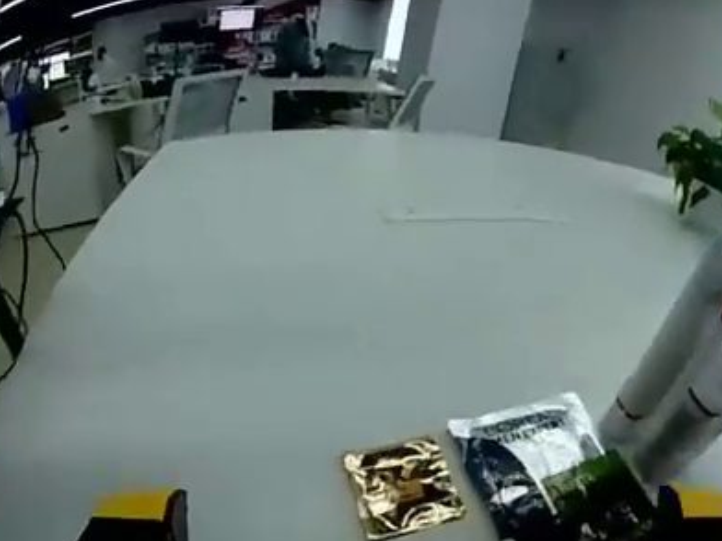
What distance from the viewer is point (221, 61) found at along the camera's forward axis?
373.7 centimetres

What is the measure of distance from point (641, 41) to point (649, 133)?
790 mm

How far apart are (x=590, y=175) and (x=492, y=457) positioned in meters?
1.008

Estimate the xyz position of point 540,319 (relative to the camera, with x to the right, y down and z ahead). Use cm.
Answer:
(18.1, 4.7, 36.2)

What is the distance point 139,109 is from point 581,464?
2.516 meters

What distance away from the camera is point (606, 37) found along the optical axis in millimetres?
2328

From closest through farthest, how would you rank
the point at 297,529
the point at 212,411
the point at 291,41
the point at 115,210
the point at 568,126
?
the point at 297,529
the point at 212,411
the point at 115,210
the point at 568,126
the point at 291,41

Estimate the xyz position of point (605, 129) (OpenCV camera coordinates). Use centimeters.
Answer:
(189.2, -121.0, 255.4)

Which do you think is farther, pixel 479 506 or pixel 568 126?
pixel 568 126

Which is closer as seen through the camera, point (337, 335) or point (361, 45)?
point (337, 335)

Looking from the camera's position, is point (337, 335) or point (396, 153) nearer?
point (337, 335)

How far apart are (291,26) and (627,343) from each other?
4.569 metres

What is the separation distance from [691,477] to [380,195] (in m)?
0.551

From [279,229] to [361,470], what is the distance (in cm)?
34.1

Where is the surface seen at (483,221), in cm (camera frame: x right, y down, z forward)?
(17.9, -7.5, 55.6)

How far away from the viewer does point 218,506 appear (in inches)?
7.58

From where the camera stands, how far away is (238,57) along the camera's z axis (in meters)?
3.778

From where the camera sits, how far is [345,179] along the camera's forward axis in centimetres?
66.8

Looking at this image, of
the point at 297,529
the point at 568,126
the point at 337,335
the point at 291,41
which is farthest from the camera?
the point at 291,41

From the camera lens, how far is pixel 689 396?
17.0cm

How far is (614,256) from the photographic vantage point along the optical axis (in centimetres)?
50.9

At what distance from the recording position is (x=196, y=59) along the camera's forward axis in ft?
12.506

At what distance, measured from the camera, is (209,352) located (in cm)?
30.3
